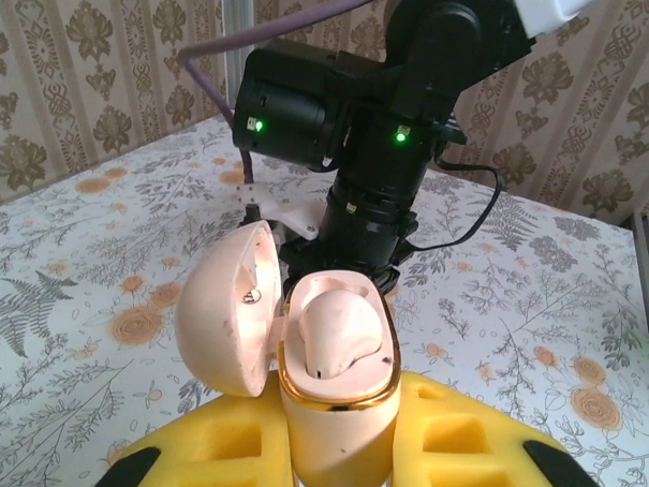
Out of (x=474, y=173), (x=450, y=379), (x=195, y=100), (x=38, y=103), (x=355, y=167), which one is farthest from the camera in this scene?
(x=195, y=100)

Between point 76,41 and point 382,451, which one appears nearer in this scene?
point 382,451

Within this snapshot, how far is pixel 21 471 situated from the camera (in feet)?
0.888

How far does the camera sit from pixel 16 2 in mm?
478

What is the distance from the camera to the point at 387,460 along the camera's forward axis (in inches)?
2.80

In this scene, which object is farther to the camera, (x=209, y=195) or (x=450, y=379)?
(x=209, y=195)

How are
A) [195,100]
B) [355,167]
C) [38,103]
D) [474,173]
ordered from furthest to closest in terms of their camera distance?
[195,100]
[474,173]
[38,103]
[355,167]

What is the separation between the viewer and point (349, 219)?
280 mm

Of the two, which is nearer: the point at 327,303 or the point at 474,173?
the point at 327,303

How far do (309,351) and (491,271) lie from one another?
453 mm

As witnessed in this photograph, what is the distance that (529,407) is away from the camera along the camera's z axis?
339 mm

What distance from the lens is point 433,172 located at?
2.203ft

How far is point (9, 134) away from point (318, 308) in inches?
23.92

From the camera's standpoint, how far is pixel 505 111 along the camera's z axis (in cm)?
63.9

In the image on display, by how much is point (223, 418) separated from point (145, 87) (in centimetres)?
71.1

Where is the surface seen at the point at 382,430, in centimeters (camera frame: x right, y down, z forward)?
(0.9, 3.0, 6.7)

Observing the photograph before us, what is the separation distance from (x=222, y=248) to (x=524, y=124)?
672mm

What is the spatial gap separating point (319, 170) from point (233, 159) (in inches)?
15.98

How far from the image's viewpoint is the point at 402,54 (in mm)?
220

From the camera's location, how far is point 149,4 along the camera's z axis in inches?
24.48

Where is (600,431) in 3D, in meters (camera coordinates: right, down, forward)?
(0.220, 0.150, 0.326)

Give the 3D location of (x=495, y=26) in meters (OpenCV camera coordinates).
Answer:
(0.085, -0.109, 0.205)

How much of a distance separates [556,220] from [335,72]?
1.568ft
